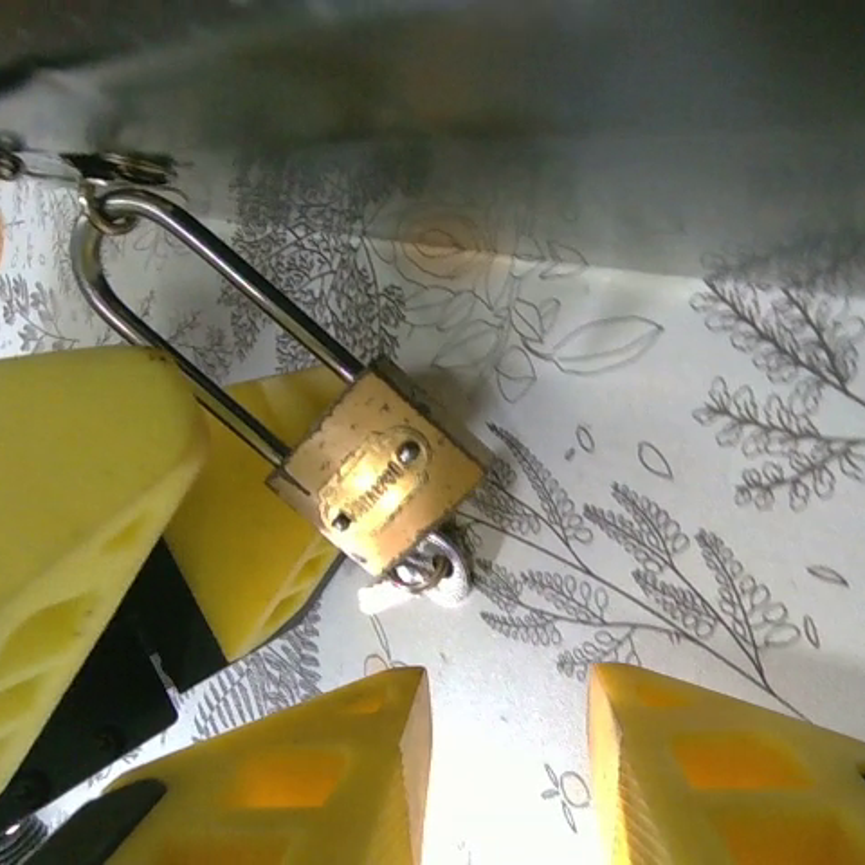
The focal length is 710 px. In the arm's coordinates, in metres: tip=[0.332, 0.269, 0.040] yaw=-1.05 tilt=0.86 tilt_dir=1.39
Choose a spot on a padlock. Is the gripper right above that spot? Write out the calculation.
Padlock: pixel (384, 467)
Where the gripper would land: (616, 660)
Error right in the image ≈ -0.025 m
Error up in the image ≈ 0.031 m
Image right, in the arm's axes = (cos(yaw), sin(yaw)) = (cos(-1.05), sin(-1.05)) = (0.498, -0.867)
Image up, in the arm's axes = (-sin(yaw), cos(yaw)) = (0.867, 0.498)
Move = error right × image right + error up × image up = -0.025 × (0.498, -0.867) + 0.031 × (0.867, 0.498) = (0.014, 0.037) m
New position = tip + move = (0.332, 0.269) + (0.014, 0.037) = (0.346, 0.306) m
Distance to move = √(0.014² + 0.037²) = 0.040 m
Lined up (within 0.02 m)? 0.040 ≥ 0.02, so no
